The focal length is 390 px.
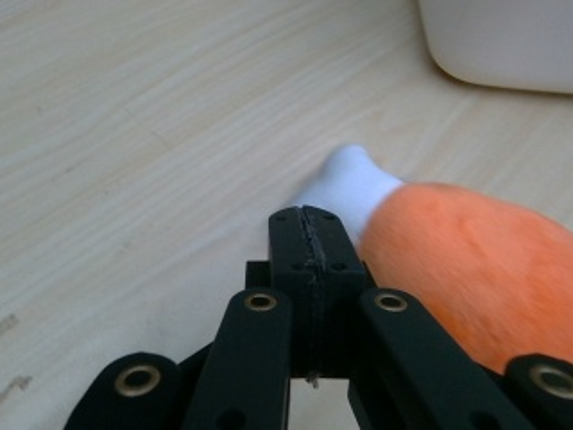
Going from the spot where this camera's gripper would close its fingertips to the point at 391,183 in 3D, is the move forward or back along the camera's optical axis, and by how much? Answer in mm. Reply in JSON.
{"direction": "forward", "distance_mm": 49}

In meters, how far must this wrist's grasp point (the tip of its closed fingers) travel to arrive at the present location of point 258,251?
0.072

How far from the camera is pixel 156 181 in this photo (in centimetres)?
20.1

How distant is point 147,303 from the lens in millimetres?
168

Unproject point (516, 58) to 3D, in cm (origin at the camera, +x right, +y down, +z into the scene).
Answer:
(12.8, -8.7, 22.2)

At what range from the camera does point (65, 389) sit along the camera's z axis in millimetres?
148

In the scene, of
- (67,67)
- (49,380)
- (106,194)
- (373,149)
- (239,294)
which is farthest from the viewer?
(67,67)

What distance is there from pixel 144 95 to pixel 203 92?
0.036 metres

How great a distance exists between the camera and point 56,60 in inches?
9.63

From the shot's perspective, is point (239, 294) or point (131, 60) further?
point (131, 60)

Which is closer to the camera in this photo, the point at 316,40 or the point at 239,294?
the point at 239,294

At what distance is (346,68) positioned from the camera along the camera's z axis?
253 millimetres

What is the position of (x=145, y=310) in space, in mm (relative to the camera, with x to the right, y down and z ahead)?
(-61, 42, 166)

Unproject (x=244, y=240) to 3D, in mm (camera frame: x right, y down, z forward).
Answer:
(-20, 12, 186)

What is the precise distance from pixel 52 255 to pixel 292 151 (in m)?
0.131

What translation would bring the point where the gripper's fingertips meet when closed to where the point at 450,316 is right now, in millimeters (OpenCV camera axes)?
(51, 26, 18)

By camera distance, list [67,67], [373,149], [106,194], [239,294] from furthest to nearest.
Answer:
[67,67]
[373,149]
[106,194]
[239,294]

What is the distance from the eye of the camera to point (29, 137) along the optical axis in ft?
0.693

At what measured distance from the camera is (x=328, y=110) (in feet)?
0.765

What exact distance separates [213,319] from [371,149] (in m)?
0.125

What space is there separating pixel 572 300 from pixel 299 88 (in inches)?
6.94

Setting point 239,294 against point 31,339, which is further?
point 31,339

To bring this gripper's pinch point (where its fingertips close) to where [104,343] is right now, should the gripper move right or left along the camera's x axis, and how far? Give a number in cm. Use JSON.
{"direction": "left", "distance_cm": 8.0}

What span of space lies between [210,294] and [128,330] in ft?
0.123

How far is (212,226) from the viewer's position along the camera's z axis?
0.189 m

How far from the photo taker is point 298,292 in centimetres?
8.0

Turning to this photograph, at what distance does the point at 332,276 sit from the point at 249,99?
17.8cm
